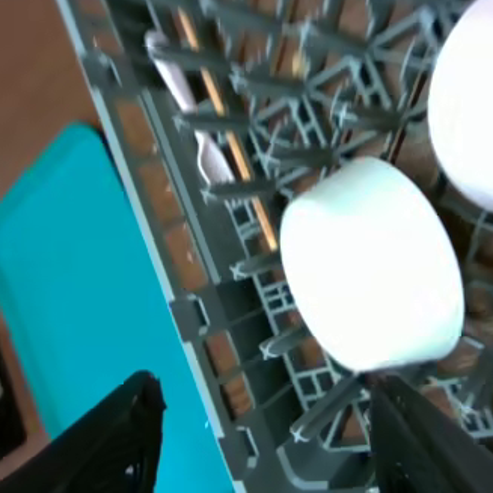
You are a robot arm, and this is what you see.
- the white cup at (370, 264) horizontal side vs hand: Right
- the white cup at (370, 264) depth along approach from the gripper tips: 0.147 m
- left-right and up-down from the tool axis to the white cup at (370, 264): Right: 0.053 m, down: 0.054 m
